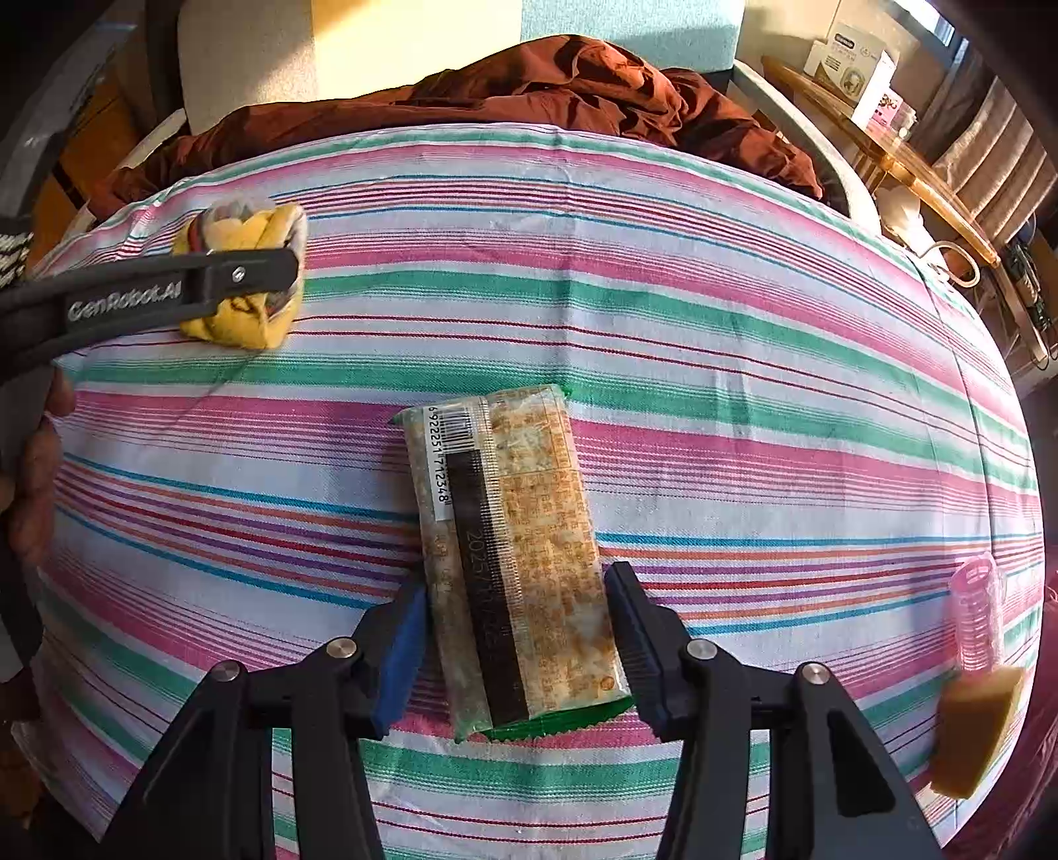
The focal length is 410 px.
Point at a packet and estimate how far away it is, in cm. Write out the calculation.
Pixel: (512, 550)
Opposite edges: (426, 576), (596, 542)
Span in the image = √((596 − 426)² + (576 − 542)²) = 173 px
Physical span ≈ 4.8 cm
Distance from the camera = focal length × physical span / span in the image = 410 × 4.8 / 173 = 11.4 cm
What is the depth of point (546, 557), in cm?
10.8
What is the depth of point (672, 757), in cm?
10.3
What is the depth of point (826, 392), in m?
0.149
